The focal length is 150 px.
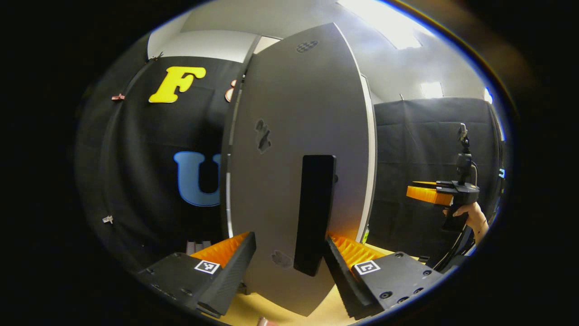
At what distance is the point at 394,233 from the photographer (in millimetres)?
871

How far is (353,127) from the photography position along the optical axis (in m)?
0.123

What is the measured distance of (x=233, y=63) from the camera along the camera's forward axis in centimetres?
69.8

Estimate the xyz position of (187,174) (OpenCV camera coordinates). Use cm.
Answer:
(-48.8, 4.7, 57.6)

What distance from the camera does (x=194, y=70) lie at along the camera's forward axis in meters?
0.542

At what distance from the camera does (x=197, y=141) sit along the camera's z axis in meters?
0.605

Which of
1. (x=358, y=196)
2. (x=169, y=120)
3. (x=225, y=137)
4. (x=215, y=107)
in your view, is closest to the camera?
(x=358, y=196)

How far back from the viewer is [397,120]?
103.4 centimetres

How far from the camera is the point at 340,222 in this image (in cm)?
12.7

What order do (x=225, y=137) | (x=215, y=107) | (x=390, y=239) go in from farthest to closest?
1. (x=390, y=239)
2. (x=215, y=107)
3. (x=225, y=137)

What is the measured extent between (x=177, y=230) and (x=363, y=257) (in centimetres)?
82.4

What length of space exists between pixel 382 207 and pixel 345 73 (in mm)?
1325

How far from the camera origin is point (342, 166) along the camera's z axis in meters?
0.131

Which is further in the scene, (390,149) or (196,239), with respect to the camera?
(390,149)

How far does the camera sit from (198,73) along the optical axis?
0.563 metres

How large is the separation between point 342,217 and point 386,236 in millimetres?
1319

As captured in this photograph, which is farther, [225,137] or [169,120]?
[169,120]

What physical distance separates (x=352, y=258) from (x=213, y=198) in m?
0.722

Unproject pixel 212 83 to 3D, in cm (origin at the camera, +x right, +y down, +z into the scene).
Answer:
(-44.2, -54.4, 62.6)

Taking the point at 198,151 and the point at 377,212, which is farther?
the point at 377,212

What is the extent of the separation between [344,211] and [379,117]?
152.7 cm

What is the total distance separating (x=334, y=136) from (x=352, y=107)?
38 millimetres

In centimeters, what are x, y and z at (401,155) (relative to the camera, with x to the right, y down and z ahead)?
(99.5, -10.0, 98.9)
